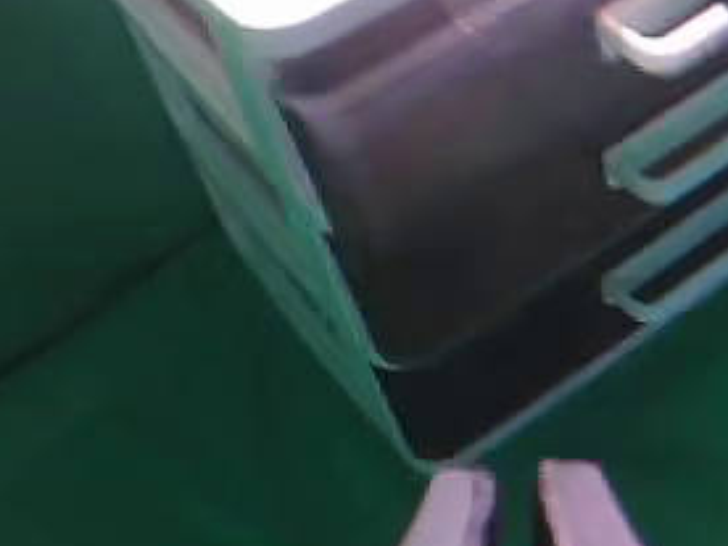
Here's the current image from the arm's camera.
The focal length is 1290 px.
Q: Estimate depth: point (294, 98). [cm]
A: Around 46.5cm.
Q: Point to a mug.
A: I don't see the mug anywhere in the frame.
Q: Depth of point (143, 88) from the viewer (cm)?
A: Around 71.6cm.
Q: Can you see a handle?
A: Yes.
